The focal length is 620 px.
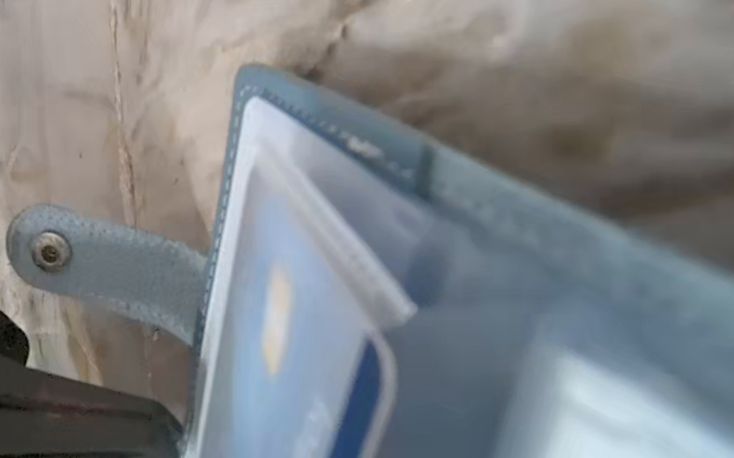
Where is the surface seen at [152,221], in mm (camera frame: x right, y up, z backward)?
(-57, 3, -164)

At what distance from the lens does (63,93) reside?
0.221 m

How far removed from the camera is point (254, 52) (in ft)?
0.421

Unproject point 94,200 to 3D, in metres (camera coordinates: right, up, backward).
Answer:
(-0.091, 0.010, -0.198)

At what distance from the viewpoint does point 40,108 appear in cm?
24.7

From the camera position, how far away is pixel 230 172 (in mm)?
117

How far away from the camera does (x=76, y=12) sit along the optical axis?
20.9cm

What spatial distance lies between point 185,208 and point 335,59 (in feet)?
0.187

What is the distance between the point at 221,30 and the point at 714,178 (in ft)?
0.319

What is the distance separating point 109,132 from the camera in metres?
0.187

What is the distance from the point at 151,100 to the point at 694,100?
0.413 ft

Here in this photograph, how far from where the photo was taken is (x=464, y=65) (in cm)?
9.3

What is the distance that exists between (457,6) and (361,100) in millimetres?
19

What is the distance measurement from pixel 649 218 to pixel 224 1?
3.76 inches

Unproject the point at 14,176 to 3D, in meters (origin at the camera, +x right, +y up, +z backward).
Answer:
(-0.177, 0.028, -0.287)

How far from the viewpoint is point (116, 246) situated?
0.131 metres

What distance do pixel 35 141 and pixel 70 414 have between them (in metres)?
0.180

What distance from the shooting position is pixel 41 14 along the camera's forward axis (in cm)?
24.2
